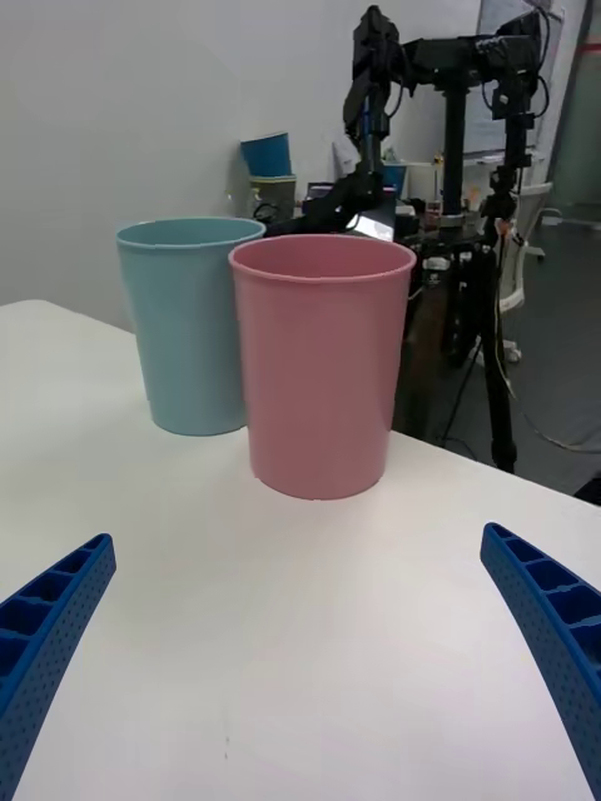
Hey, how wide's the pink bin near 322,341? Report lengths in cm. Format: JSON -> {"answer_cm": 14.0}
Which is closer: the light blue bin near 180,290, the pink bin near 322,341? Format: JSON -> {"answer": "pink bin"}
How far does the pink bin near 322,341 extend at its longest? Report lengths in cm. Format: JSON -> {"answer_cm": 26.4}
